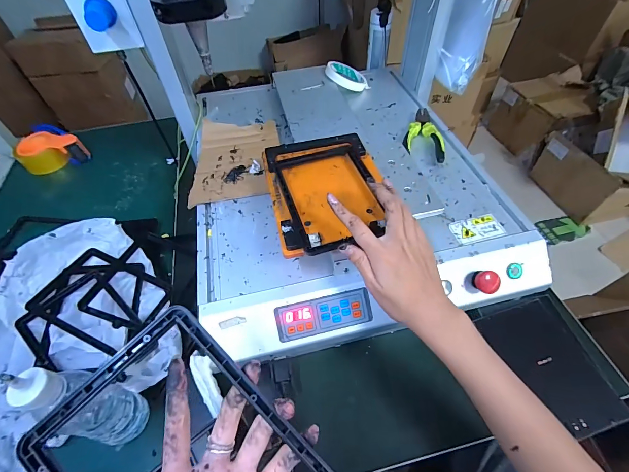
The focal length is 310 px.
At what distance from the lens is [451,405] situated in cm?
41.1

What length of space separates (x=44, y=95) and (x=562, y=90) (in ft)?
8.817

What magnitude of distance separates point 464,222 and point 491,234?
0.122ft

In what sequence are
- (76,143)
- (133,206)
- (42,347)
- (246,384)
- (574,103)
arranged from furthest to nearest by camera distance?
(574,103)
(76,143)
(133,206)
(42,347)
(246,384)

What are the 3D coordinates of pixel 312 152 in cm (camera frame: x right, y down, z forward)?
(-0.3, -12.4, 46.9)

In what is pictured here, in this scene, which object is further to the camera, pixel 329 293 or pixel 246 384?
pixel 329 293

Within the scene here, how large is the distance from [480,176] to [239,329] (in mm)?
429

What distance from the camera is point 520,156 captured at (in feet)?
5.944

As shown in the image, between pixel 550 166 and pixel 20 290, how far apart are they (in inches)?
78.09

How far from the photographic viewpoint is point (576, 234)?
1.509m

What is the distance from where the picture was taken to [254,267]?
16.14 inches

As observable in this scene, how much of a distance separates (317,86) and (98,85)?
147.3cm

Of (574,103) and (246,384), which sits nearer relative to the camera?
(246,384)

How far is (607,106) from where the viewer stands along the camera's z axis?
1.512 metres

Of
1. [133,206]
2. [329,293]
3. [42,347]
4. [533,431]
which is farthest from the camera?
[133,206]

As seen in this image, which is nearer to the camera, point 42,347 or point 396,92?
point 42,347

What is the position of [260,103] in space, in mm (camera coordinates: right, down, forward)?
(-113, -275, 656)

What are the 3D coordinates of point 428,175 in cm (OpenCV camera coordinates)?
(18.3, -9.7, 50.6)

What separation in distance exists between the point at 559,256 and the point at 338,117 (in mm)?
1507

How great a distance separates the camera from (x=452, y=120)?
63.71 inches

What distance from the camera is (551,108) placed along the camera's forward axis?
173.0 cm

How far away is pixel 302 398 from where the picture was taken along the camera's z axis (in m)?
0.425

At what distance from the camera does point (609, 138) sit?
1331 millimetres
